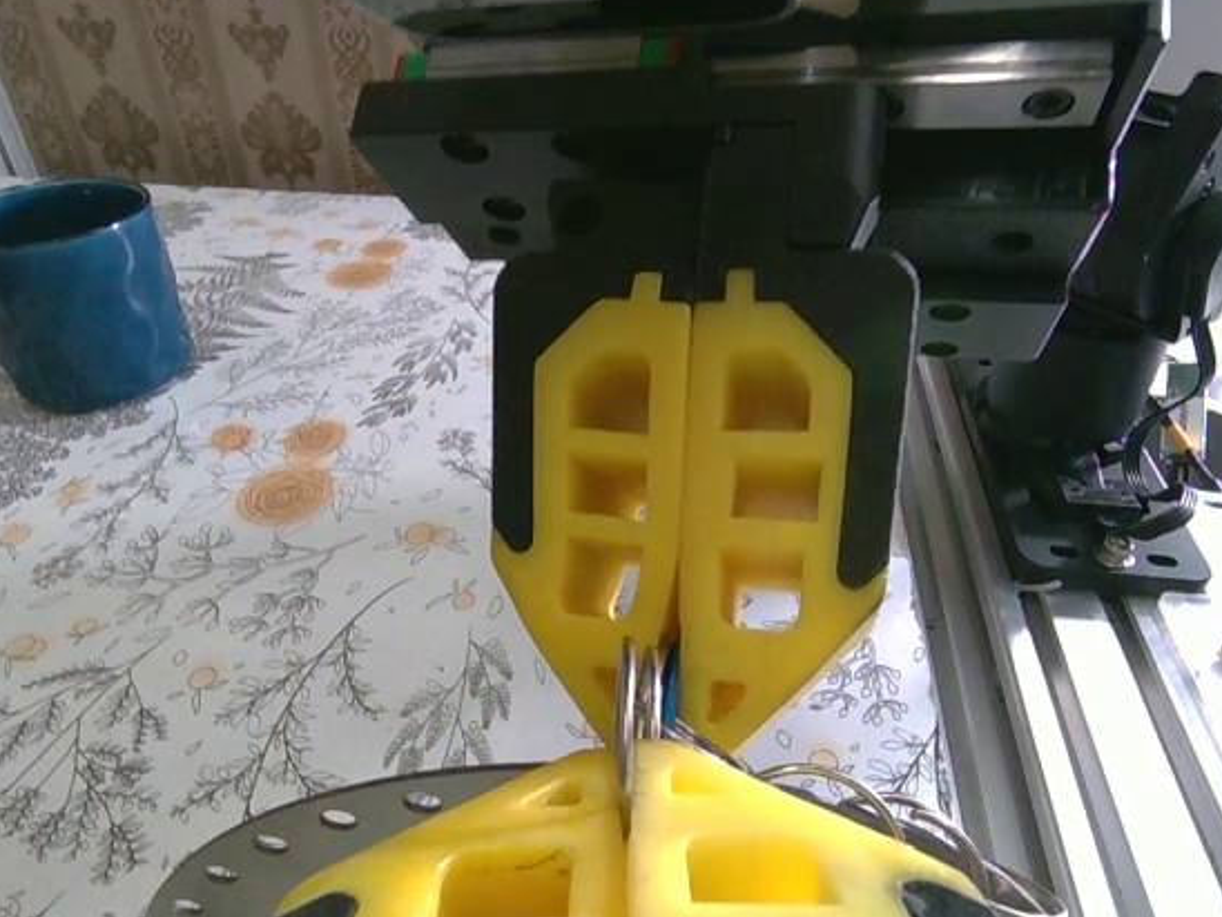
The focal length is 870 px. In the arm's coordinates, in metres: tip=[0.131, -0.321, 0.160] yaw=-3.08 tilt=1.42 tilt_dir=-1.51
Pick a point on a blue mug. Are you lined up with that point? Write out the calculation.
Blue mug: pixel (59, 293)
Going straight down, the gripper lands: below the picture
Error right in the picture ≈ -0.242 m
Error up in the picture ≈ 0.291 m
Picture right, in the arm's axes = (cos(yaw), sin(yaw)) = (cos(-3.08), sin(-3.08)) = (-0.998, -0.062)
Picture up, in the arm's axes = (-sin(yaw), cos(yaw)) = (0.062, -0.998)
Move = error right × picture right + error up × picture up = -0.242 × (-0.998, -0.062) + 0.291 × (0.062, -0.998) = (0.260, -0.275) m
Target = tip + move = (0.131, -0.321) + (0.260, -0.275) = (0.391, -0.596) m
Length of the move = √(0.260² + (-0.275)²) = 0.378 m
Lined up (within 0.02 m)? 0.378 ≥ 0.02, so no
